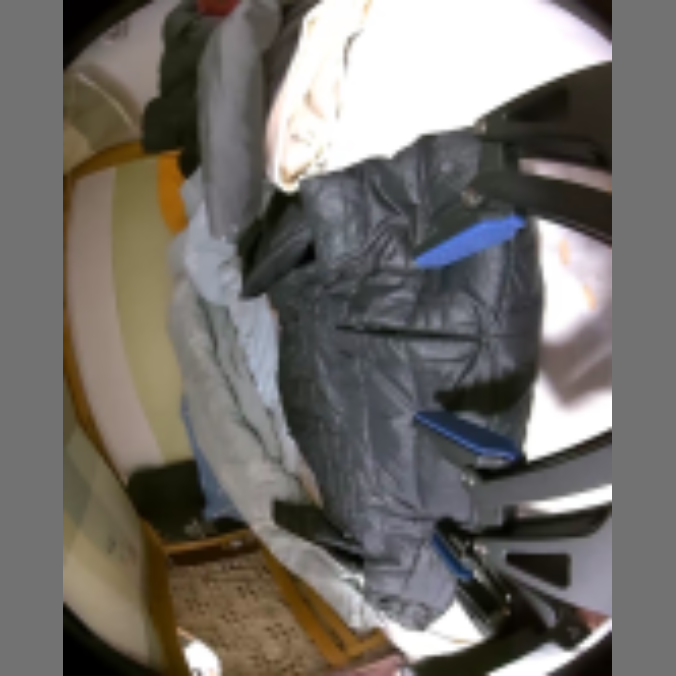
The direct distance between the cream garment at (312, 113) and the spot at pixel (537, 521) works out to 13.8 inches.
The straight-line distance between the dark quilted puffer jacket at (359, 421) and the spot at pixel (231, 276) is 19.5 inches.
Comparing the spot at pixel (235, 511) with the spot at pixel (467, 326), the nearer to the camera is the spot at pixel (467, 326).
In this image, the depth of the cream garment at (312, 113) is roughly 8.0 inches.
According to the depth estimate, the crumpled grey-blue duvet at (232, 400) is 26.7 inches from the camera.
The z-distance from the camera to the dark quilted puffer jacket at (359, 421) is 7.9 inches.
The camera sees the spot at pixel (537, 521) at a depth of 2.0 inches.
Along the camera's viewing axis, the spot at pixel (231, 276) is 21.7 inches out.
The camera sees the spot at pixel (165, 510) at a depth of 32.8 inches.
